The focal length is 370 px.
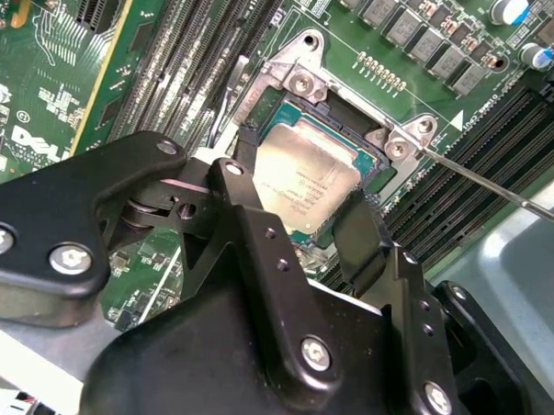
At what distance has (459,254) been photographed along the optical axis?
7.01 inches

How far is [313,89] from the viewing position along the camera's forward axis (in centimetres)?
13.3

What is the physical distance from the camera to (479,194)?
157 millimetres

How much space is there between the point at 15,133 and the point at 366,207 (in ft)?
0.49

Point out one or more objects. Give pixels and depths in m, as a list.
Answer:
- cpu [304,173]: 0.148 m

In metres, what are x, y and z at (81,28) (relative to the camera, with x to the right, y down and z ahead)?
(-0.070, -0.065, 0.129)

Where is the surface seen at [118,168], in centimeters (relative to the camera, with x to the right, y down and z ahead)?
(-3.8, -0.9, 8.6)

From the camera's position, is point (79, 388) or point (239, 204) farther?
point (239, 204)

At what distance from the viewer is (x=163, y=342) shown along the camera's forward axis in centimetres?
5.8

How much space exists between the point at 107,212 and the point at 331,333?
5.5 cm

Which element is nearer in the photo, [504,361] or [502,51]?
[504,361]

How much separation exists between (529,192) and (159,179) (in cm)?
15.5

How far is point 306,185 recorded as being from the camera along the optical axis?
0.15 meters

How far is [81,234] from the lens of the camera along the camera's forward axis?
2.58 inches

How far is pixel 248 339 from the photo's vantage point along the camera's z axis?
0.07 meters

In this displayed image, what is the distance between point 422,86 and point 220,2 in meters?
0.08

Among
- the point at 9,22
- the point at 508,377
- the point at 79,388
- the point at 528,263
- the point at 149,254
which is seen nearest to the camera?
the point at 79,388

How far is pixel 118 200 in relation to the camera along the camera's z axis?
85 millimetres
